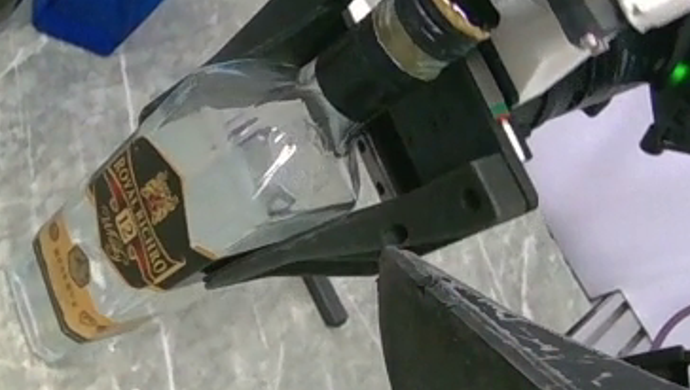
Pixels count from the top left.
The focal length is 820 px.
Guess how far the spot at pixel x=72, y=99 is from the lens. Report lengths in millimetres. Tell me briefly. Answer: The spot at pixel x=72, y=99 sits 489 mm from the camera.
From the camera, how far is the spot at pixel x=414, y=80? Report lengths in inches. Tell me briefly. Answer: The spot at pixel x=414, y=80 is at a depth of 10.8 in.
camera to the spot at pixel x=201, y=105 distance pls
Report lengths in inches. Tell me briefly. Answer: Seen from the camera, the spot at pixel x=201, y=105 lies at a depth of 11.7 in.
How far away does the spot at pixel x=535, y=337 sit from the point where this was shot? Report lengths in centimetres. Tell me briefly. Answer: From where the picture was taken, the spot at pixel x=535, y=337 is about 10.7 cm away.
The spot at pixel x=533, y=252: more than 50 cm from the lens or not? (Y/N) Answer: Y
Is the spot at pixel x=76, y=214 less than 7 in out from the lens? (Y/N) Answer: N
